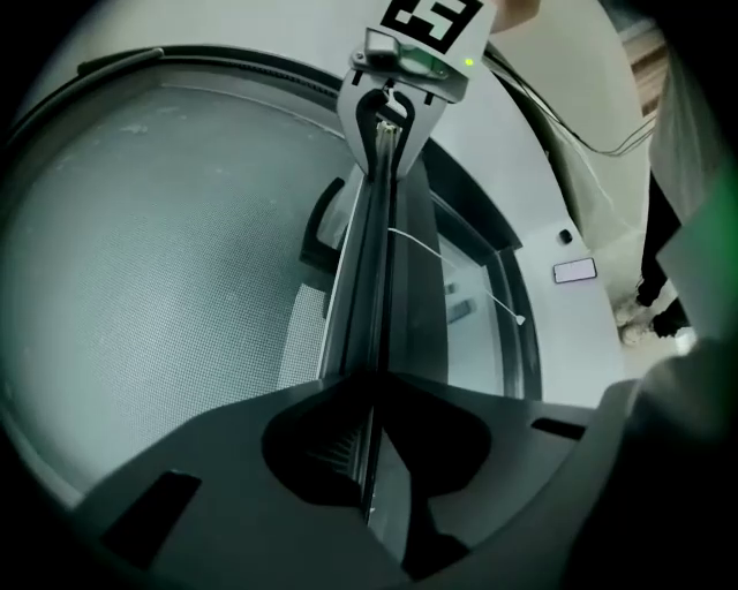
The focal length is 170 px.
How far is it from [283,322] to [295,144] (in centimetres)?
30.9

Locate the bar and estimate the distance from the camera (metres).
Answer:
[373,252], 0.131 metres

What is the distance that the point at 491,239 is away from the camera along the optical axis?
0.63 m

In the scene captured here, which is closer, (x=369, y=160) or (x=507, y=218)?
(x=369, y=160)

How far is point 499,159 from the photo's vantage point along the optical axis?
1.251 ft

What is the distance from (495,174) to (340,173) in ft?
1.69

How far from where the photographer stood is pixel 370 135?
0.482ft

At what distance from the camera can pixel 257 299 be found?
0.488ft

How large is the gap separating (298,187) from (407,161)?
153 mm

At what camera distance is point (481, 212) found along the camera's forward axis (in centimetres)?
53.5

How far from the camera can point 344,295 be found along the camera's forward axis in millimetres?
119

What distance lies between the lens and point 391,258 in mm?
134

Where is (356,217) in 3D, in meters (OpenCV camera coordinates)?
(-0.011, -0.063, 0.139)

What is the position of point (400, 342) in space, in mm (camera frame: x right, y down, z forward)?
(22, 36, 118)

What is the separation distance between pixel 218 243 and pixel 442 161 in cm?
54.4

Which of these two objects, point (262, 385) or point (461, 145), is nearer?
point (262, 385)

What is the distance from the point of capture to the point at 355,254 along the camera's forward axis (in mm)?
129
